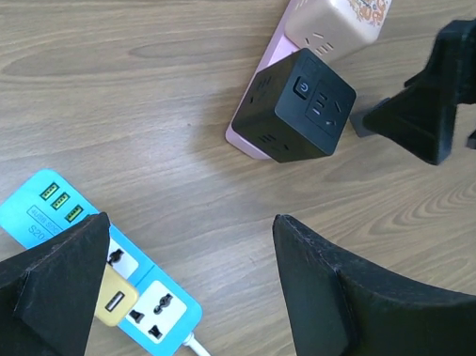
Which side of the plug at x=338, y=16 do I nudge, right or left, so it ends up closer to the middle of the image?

Right

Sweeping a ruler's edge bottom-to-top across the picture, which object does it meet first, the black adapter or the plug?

The black adapter

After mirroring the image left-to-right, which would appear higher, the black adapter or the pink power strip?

The pink power strip

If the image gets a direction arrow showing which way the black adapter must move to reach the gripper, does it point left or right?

Left

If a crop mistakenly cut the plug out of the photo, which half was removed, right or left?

Right

